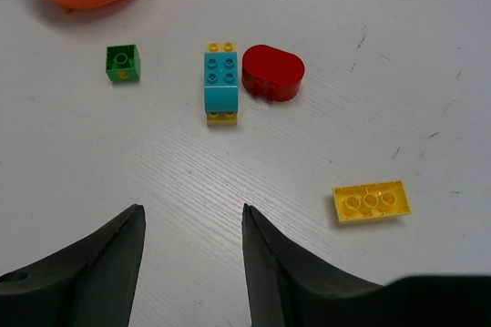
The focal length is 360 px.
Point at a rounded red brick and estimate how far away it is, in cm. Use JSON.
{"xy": [273, 73], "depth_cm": 35.1}
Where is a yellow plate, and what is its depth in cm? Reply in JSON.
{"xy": [371, 200], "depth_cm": 32.3}
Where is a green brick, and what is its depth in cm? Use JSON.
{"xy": [122, 62], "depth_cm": 38.9}
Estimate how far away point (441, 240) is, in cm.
32.2
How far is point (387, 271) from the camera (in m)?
0.32
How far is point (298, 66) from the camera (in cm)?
35.2
